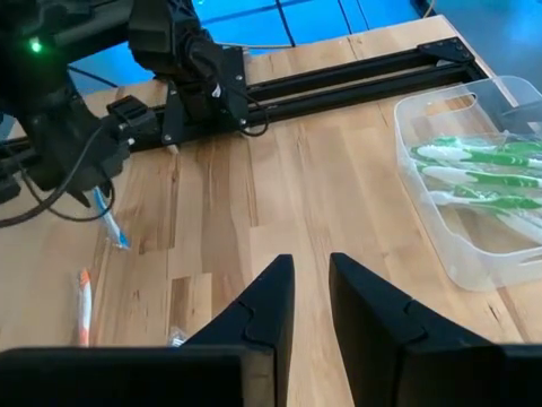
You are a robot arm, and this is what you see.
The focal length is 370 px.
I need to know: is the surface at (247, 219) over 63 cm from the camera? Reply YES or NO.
NO.

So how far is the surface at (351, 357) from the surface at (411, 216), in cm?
33.2

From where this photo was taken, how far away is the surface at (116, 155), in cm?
33.3

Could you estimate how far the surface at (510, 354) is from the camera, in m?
0.034

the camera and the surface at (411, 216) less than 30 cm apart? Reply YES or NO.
NO.

